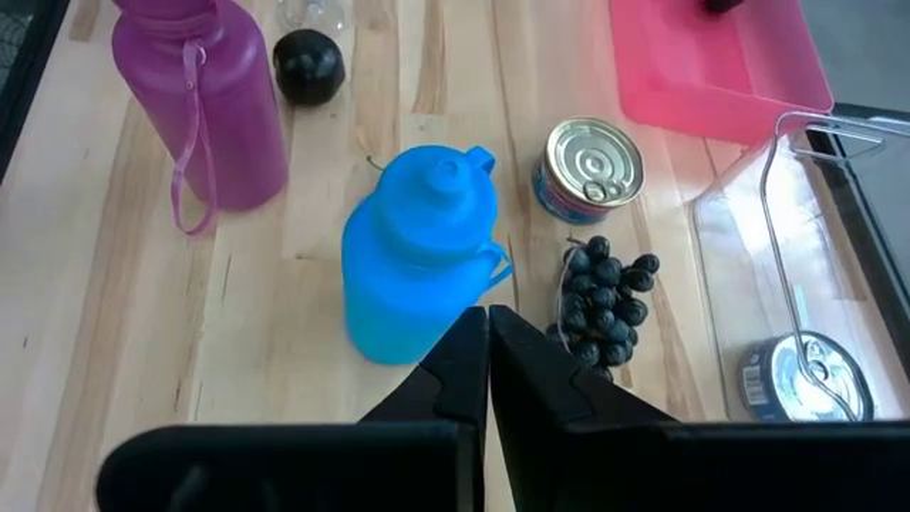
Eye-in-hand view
Q1. Is the horizontal gap from the bottle at [191, 56] to the left edge bigger than half the image width?
A1. No

Q2. In image terms, which way, left or right, should the gripper shift to go from the dark fruit at [649, 262] over to the bottle at [191, 56]?
A2. Left

Q3. Which of the dark fruit at [649, 262] or the bottle at [191, 56] has the larger y coordinate if y increases downward in the image?
A3. The dark fruit

